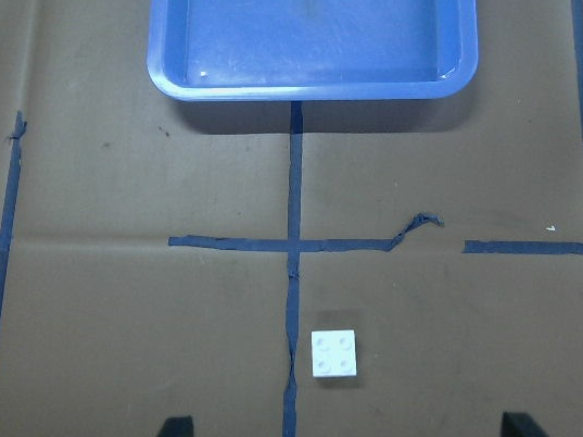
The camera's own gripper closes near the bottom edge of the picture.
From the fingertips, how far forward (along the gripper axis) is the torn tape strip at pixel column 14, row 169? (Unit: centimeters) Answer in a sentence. Measured along the approach axis, the fingertips are short of the torn tape strip at pixel column 14, row 169 by 27.9 centimeters.
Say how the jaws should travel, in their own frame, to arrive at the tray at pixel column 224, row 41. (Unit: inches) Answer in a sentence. It's 3.4 inches left, 8.0 inches up and 12.0 inches forward in the gripper's frame.
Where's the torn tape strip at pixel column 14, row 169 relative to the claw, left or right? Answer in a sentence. With the gripper as reference, the torn tape strip at pixel column 14, row 169 sits to the left.
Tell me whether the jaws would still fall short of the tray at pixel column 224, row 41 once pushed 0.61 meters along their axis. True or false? False.
